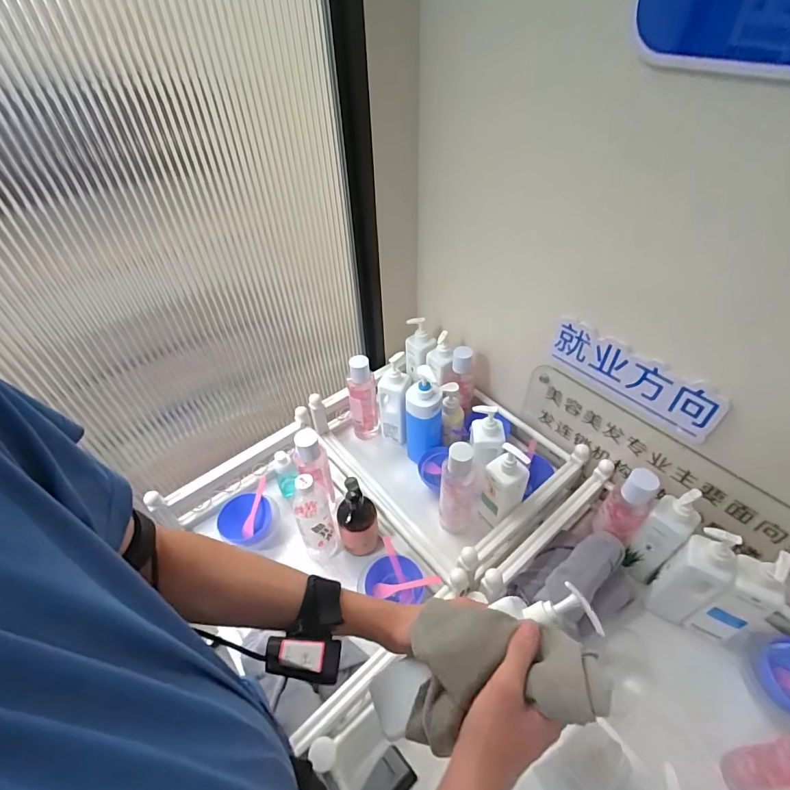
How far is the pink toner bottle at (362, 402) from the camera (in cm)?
95.5
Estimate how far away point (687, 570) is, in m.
0.620
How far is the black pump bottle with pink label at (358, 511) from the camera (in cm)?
74.9
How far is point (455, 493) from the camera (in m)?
0.748
